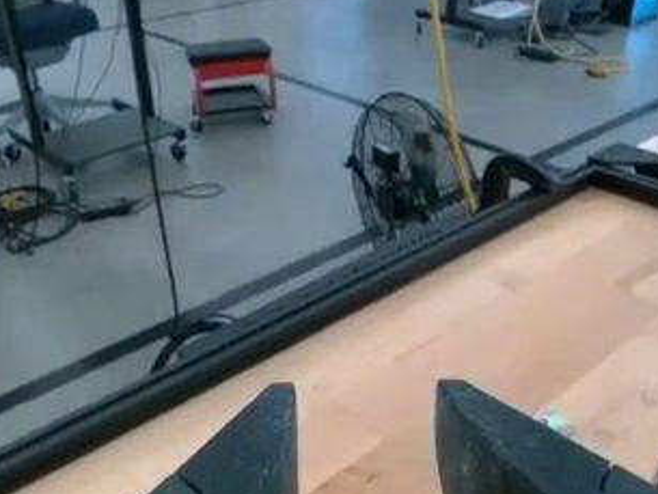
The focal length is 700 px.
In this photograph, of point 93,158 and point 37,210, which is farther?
point 93,158

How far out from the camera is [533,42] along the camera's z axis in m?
4.546

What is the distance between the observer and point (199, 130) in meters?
3.377

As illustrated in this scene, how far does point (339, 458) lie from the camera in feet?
1.365

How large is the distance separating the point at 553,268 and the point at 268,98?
9.813 ft

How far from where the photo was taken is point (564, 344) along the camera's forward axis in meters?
0.511

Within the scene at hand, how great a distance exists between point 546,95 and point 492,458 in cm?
388.2

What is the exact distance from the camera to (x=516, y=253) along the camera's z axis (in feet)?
2.055

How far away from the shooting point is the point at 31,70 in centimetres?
282.0

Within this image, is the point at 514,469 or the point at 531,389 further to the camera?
the point at 531,389

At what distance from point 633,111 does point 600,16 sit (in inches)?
72.26

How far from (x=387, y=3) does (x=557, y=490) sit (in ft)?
19.019

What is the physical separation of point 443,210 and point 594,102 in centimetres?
203.5

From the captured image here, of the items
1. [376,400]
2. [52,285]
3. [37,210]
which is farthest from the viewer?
[37,210]

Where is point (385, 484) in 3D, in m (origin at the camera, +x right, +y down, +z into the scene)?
(0.032, 0.137, 0.399)

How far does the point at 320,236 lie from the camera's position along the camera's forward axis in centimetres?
245.2

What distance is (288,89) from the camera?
12.697 ft

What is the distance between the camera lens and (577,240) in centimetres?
64.5

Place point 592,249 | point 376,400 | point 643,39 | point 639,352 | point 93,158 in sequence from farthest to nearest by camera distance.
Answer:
1. point 643,39
2. point 93,158
3. point 592,249
4. point 639,352
5. point 376,400

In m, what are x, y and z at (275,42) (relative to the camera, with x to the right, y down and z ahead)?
(-0.364, -1.355, 4.694)

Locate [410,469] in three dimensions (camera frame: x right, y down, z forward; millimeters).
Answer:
(48, 131, 409)

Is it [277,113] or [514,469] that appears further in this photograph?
[277,113]

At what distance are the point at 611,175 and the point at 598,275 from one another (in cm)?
17.6
